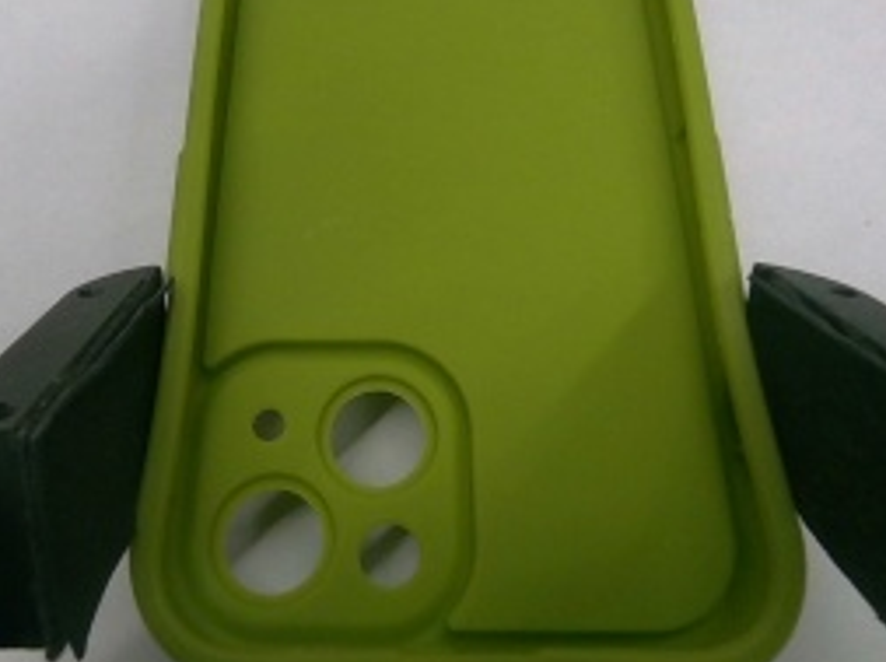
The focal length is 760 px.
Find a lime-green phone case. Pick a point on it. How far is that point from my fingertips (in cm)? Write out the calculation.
Where the fingertips would meet: pixel (437, 316), depth ≈ 11.4 cm
Lime-green phone case: pixel (457, 250), depth ≈ 9.7 cm
Ahead = object depth - fingertip depth = 9.7 - 11.4 = -1.7 cm
Right of the fingertips ≈ 0.1 cm
Down from the fingertips ≈ -1.0 cm
Straight-line distance = √(ahead² + right² + down²) = √((-1.7)² + 0.1² + (-1.0)²) = 2.0 cm
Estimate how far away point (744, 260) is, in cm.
11.9
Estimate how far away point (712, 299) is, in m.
0.090
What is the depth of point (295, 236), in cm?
9.8
